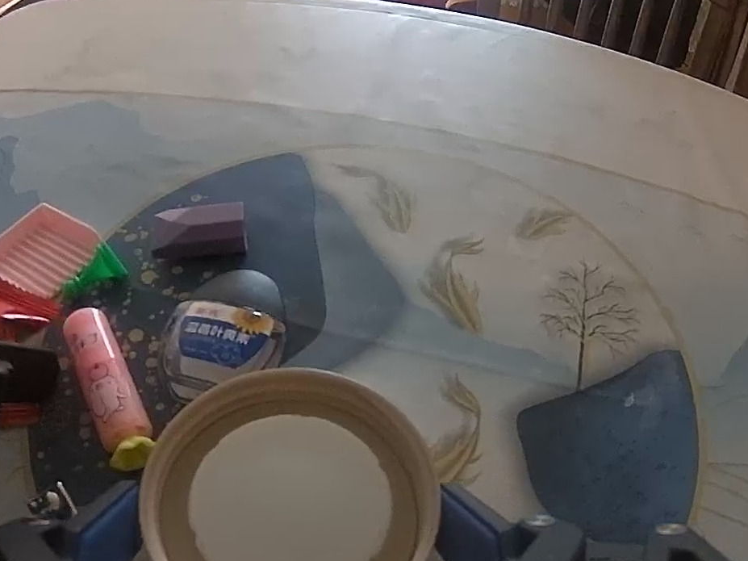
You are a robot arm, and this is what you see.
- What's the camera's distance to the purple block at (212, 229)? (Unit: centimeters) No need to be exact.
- The camera is 22 centimeters from the purple block at (212, 229).
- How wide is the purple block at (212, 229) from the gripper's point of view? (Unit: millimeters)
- 21 millimeters wide.
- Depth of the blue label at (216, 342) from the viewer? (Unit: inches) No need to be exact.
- It's roughly 7 inches from the lens.
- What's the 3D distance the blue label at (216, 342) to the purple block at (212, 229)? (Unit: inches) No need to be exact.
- Straight line: 2 inches.
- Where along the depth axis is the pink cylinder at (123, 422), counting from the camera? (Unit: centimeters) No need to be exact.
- That's 17 centimeters.
